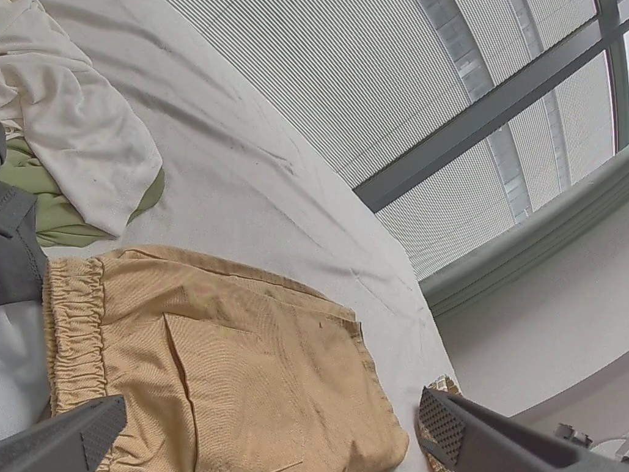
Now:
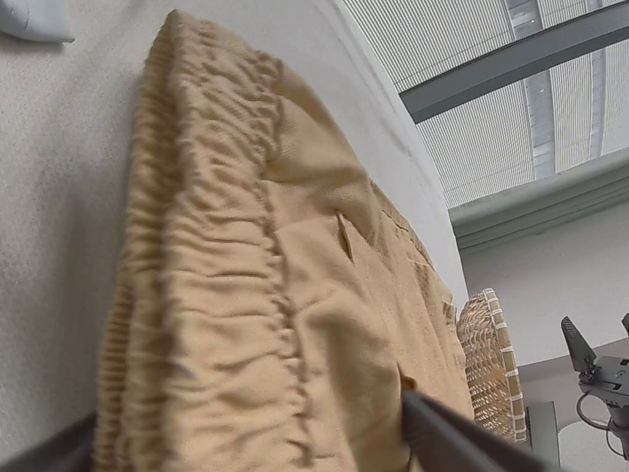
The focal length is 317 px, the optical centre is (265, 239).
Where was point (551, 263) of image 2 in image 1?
[549, 295]
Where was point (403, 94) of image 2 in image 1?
[376, 174]
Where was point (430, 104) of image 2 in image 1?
[407, 177]
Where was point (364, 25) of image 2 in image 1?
[330, 122]
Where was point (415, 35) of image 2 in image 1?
[377, 121]
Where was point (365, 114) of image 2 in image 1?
[319, 259]
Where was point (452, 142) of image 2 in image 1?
[430, 208]
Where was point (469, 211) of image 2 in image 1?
[460, 264]
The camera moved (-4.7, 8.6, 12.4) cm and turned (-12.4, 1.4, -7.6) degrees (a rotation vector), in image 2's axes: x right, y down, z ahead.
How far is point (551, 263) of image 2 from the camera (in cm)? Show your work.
Match in image 1: (549, 295)
Lens distortion: too large to triangulate
Depth ~ 147.2 cm
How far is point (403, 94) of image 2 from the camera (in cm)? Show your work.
Match in image 1: (376, 174)
Lens distortion: too large to triangulate
Depth ~ 127.6 cm
